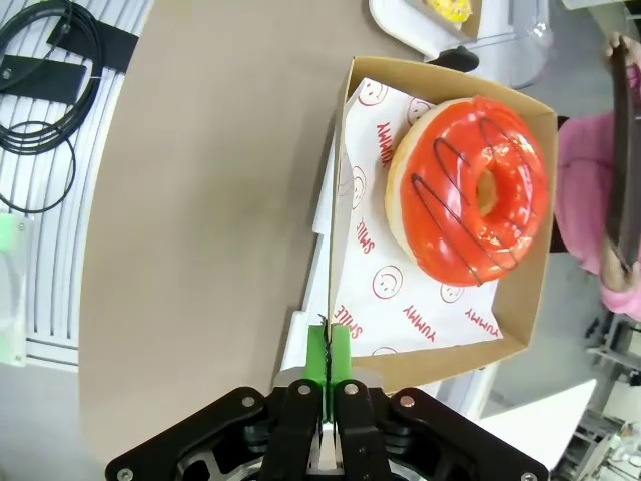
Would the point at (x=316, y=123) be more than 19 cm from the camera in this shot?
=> Yes
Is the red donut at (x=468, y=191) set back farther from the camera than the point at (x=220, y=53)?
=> No
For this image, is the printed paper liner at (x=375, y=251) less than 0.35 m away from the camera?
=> Yes
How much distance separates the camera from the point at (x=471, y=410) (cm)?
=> Approx. 38.6 cm
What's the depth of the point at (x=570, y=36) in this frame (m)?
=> Approx. 2.167 m
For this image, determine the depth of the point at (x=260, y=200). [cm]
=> Approx. 41.8 cm
